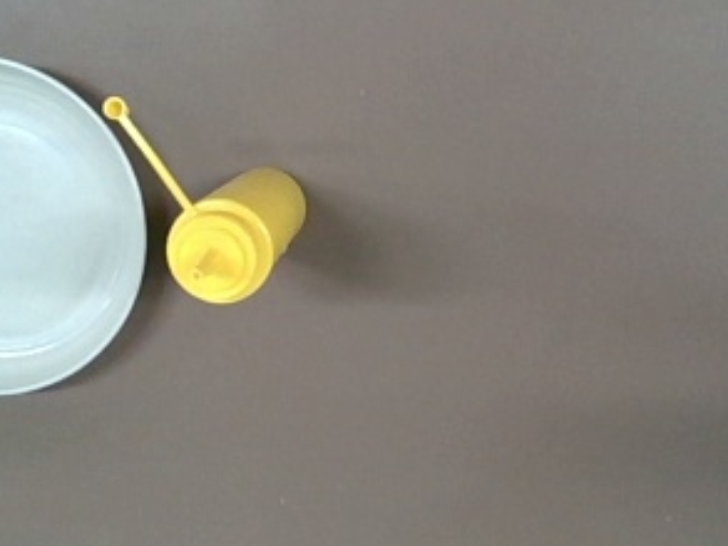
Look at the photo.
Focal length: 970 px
**Could you estimate how far the surface at (227, 497) is from the camera? A rough figure will do.**
60 centimetres

**What depth does the camera see the surface at (33, 237) at? A rough figure will do.**
57 centimetres

**the camera and the surface at (272, 187) less than 70 centimetres apart? (yes/no)**
Yes

**How far back from the lens is the surface at (137, 321)? A rough figure will do.**
58 centimetres

**Depth reading at the surface at (595, 443)? A rough figure will do.**
58 centimetres

**What depth would a depth sensor at the camera report for the surface at (349, 122)? A rough figure will do.**
55 centimetres

**Can you tell how far the surface at (540, 249) is from the camera? A rough figure will do.**
56 centimetres

**Distance, the surface at (540, 249) to the surface at (349, 122)? A rough figure will do.**
13 centimetres

